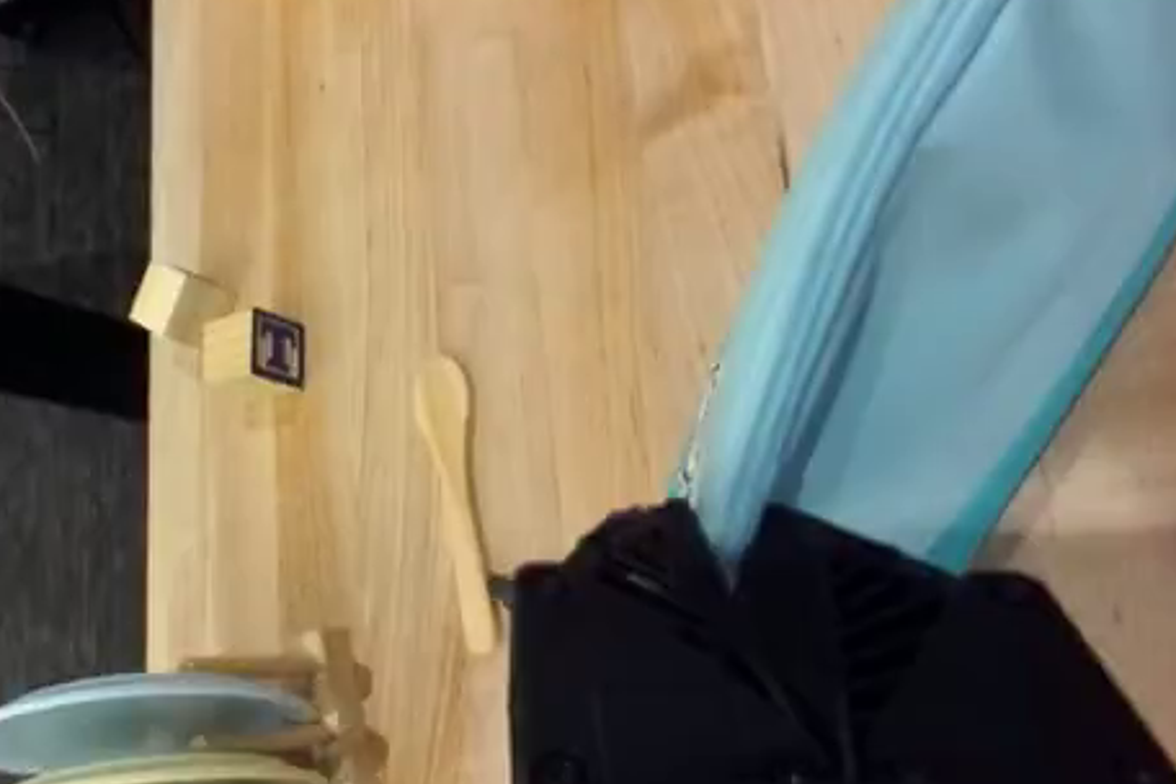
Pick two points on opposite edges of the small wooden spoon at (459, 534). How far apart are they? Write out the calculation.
Actual size ~ 11.0 cm
Edge pixels: (436, 357), (476, 654)
Apparent size = sqrt((476 - 436)**2 + (654 - 357)**2) = 300 px
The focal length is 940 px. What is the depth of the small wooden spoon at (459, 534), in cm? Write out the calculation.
Depth = focal length * actual size / apparent size = 940 * 11.0 / 300 = 34.5 cm
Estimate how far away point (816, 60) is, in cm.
29.3
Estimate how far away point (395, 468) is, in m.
0.363
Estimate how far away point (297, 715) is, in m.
0.319
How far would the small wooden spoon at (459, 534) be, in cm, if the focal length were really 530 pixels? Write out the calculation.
Depth = focal length * actual size / apparent size = 530 * 11.0 / 300 = 19.4 cm
